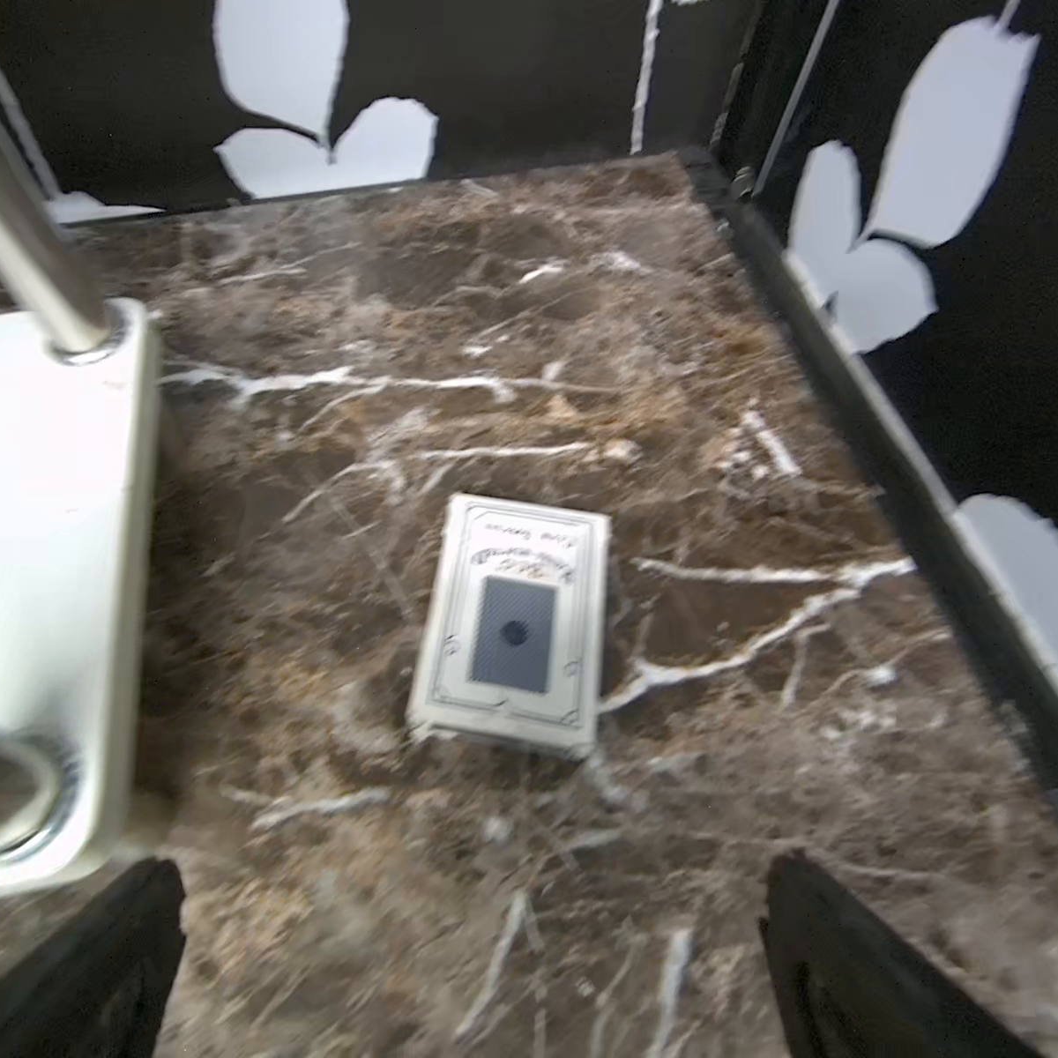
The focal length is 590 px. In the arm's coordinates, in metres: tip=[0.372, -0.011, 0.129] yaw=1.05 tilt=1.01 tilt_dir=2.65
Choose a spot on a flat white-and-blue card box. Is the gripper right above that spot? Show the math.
Flat white-and-blue card box: at (510, 622)
Going straight down, the gripper lands at: (478, 909)
Error right in the image ≈ 0.013 m
Error up in the image ≈ 0.087 m
Image right, in the arm's axes = (cos(yaw), sin(yaw)) = (cos(1.05), sin(1.05)) = (0.498, 0.867)
Image up, in the arm's axes = (-sin(yaw), cos(yaw)) = (-0.867, 0.498)
Move = error right · image right + error up · image up = 0.013 · (0.498, 0.867) + 0.087 · (-0.867, 0.498) = (-0.069, 0.055) m
Goal = tip + move = (0.372, -0.011) + (-0.069, 0.055) = (0.303, 0.044) m
Length of the move = √((-0.069)² + 0.055²) = 0.088 m
Lined up (within 0.02 m)? 0.088 ≥ 0.02, so no
